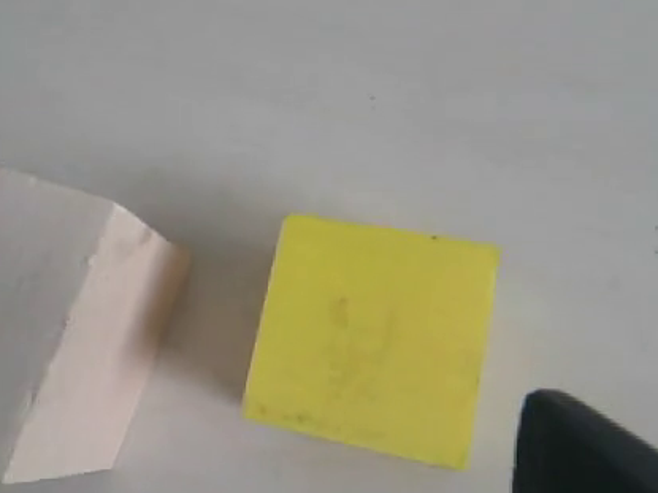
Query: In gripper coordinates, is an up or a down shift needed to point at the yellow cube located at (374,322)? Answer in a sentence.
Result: For pointing at the yellow cube located at (374,322), the required vertical shift in the gripper's frame is down.
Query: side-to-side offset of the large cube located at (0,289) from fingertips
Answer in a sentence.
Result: Taken left-right from the claw, the large cube located at (0,289) is located 6.6 cm left.
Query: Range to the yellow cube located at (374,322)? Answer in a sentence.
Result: In this image, the depth of the yellow cube located at (374,322) is roughly 21.1 cm.
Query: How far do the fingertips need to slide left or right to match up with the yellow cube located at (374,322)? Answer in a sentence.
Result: With respect to the gripper tips, the lateral displacement of the yellow cube located at (374,322) is 3.6 cm right.
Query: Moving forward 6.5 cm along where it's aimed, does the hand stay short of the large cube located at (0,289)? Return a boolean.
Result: True
